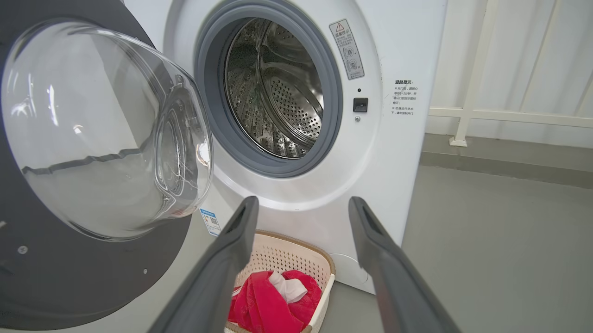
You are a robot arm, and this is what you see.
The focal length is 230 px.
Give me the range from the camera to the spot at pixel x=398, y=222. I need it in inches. About 16.5 in.
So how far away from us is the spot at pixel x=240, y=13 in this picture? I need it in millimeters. The camera is 379 mm from the spot at pixel x=240, y=13.
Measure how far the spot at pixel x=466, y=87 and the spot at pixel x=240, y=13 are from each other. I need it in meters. roughly 1.156 m
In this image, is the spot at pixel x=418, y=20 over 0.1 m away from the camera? yes
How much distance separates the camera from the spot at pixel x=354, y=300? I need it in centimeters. About 57.6 cm from the camera.
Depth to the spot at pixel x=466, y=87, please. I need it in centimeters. The spot at pixel x=466, y=87 sits about 106.0 cm away.
